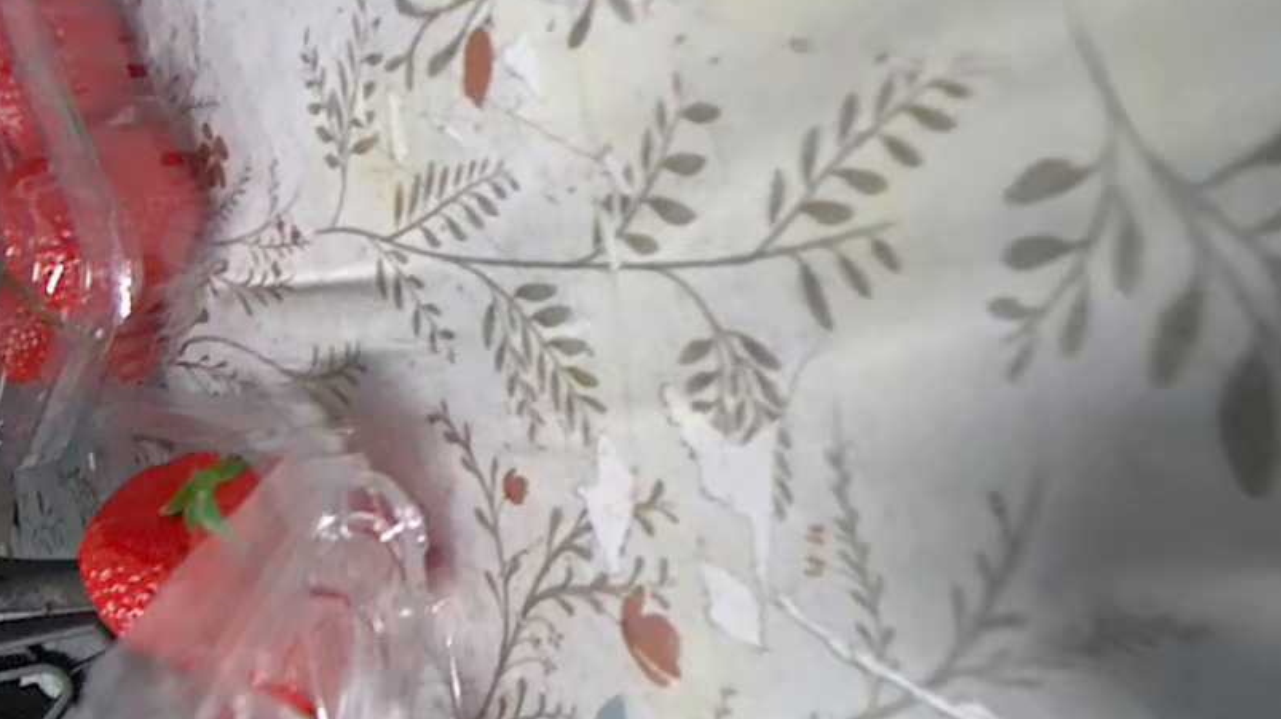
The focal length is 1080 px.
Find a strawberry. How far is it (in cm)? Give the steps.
Location: (189, 495)
Edges: (90, 595), (218, 455)
Apparent size = √((218 − 90)² + (595 − 455)²) = 190 px
Actual size ≈ 3.4 cm
Depth = focal length × actual size / apparent size = 1080 × 3.4 / 190 = 19.3 cm
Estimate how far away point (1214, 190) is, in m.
0.087
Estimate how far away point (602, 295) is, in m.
0.146
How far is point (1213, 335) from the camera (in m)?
0.089
